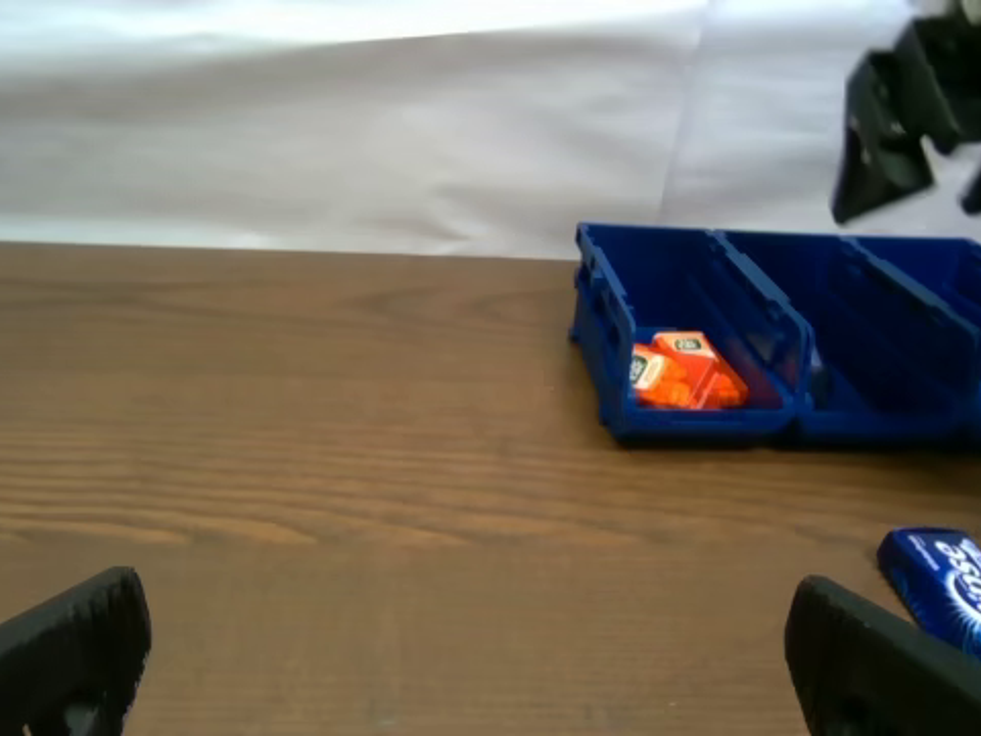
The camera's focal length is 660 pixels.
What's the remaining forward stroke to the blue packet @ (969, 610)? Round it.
About 5 inches
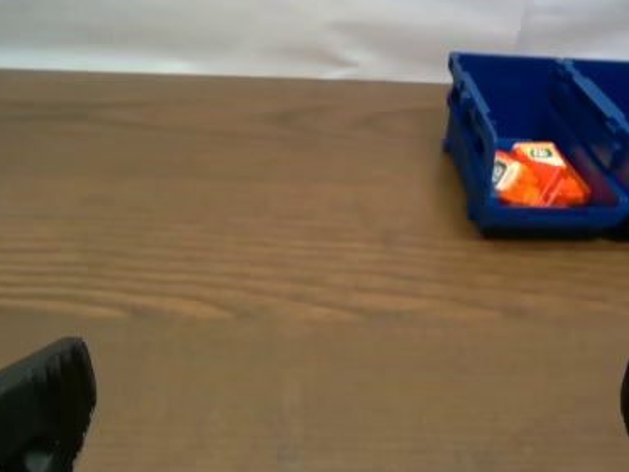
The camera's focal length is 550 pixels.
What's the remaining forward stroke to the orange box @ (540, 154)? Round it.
About 12 inches
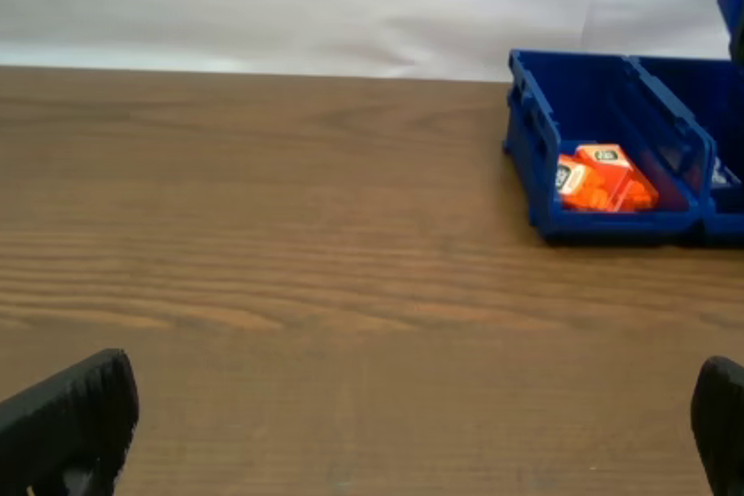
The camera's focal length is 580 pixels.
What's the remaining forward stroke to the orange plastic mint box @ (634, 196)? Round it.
About 11 inches
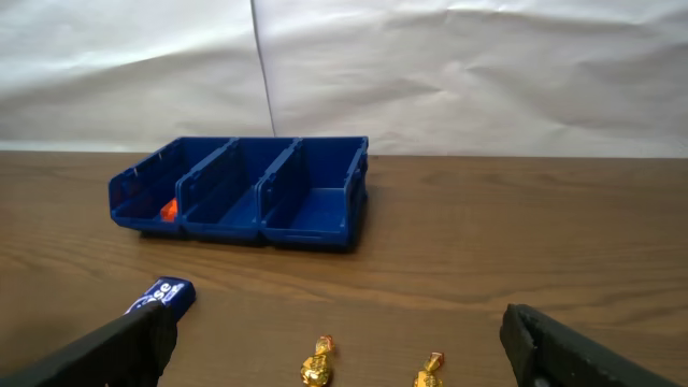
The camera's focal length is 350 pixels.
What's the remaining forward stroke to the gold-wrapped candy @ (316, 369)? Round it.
About 4 inches
